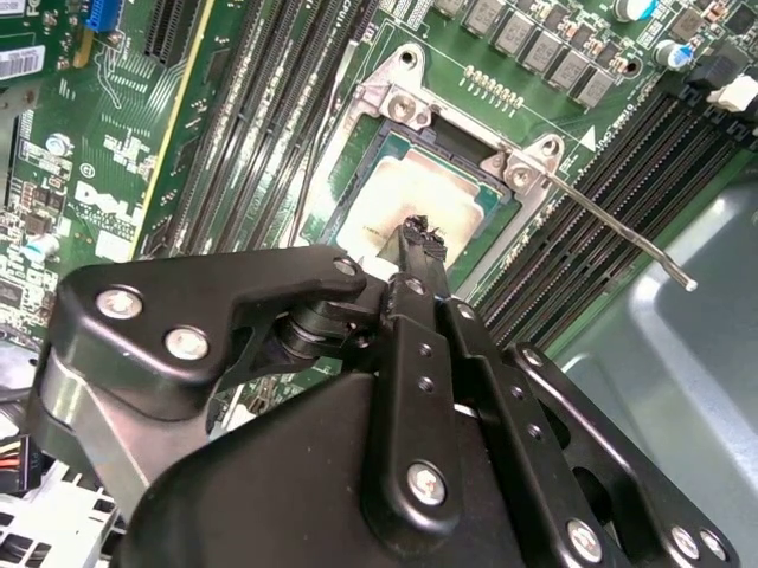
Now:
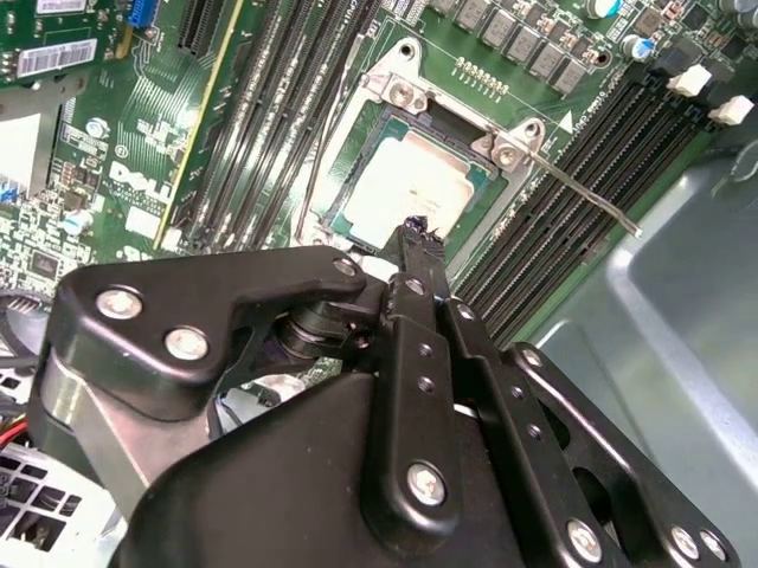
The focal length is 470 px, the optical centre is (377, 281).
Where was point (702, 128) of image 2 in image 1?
[746, 147]
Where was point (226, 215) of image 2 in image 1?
[207, 241]
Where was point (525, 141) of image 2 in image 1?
[541, 160]
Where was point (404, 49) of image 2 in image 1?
[405, 56]
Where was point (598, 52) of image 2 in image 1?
[627, 60]
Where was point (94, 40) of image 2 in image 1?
[41, 48]
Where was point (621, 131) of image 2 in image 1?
[651, 150]
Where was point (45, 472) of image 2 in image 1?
[11, 518]
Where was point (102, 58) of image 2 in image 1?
[54, 68]
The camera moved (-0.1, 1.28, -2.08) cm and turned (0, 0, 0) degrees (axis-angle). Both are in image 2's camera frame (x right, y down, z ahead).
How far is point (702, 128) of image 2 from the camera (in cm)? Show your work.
Match in image 1: (746, 147)
Lens distortion: small
Corrected for the turn = (746, 147) rotated by (0, 0, 0) degrees = (746, 147)
Shift in x = 746 - 702 = 44 px
Pixels from centre = 746 - 377 = 369 px
Depth = (focal length · move right - pixels from centre · move ahead) / shift = (470 · (-0.1) - 369 · (-2.08)) / 44 = (-47 - (-767.52)) / 44 = 720.52 / 44 = 16.4 cm
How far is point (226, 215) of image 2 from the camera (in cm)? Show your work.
Match in image 1: (207, 241)
Lens distortion: small
Corrected for the turn = (207, 241) rotated by (0, 0, 0) degrees = (207, 241)
Shift in y = 241 - 215 = 26 px
Pixels from centre = 241 - 281 = -40 px
Depth = (focal length · move down - pixels from centre · move ahead) / shift = (470 · 1.28 - (-40) · (-2.08)) / 26 = (601.6 - 83.2) / 26 = 518.4 / 26 = 19.9 cm
